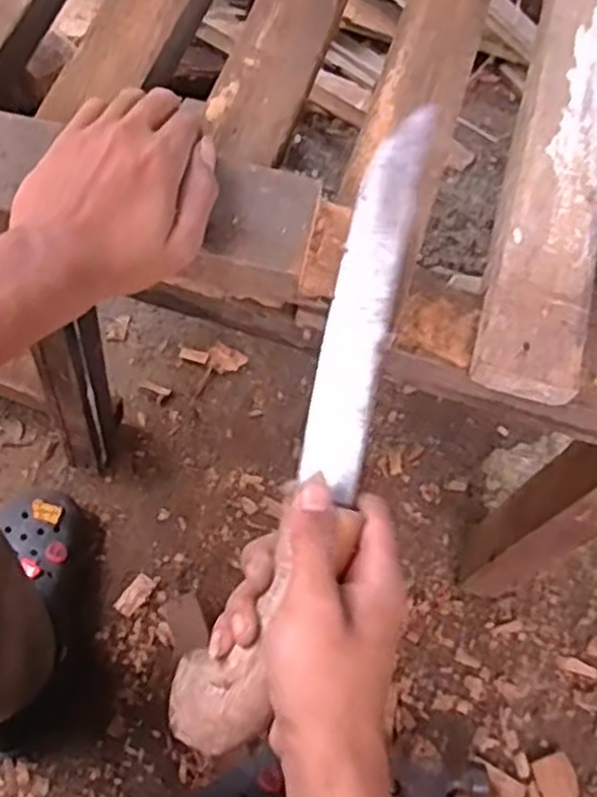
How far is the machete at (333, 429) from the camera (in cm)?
40.6
